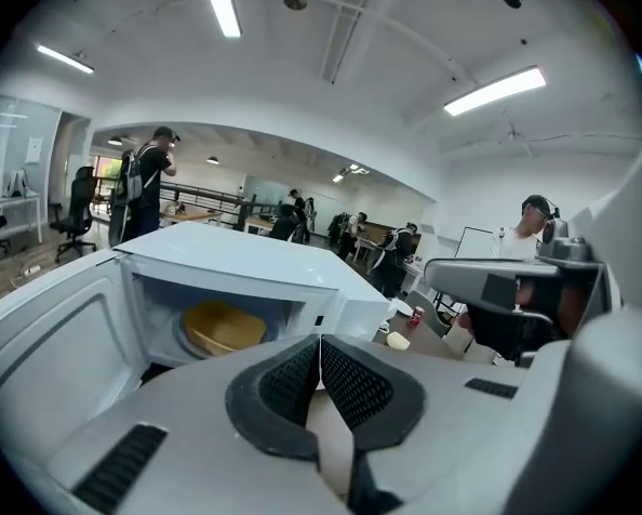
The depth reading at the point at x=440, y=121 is 1.97 metres.
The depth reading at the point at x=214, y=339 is 0.30 metres.
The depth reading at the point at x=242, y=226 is 2.48 metres.
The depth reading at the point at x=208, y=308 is 0.33 metres.
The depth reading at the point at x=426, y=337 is 0.65 metres.
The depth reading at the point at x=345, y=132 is 2.32 metres.
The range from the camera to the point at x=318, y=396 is 0.30 metres.
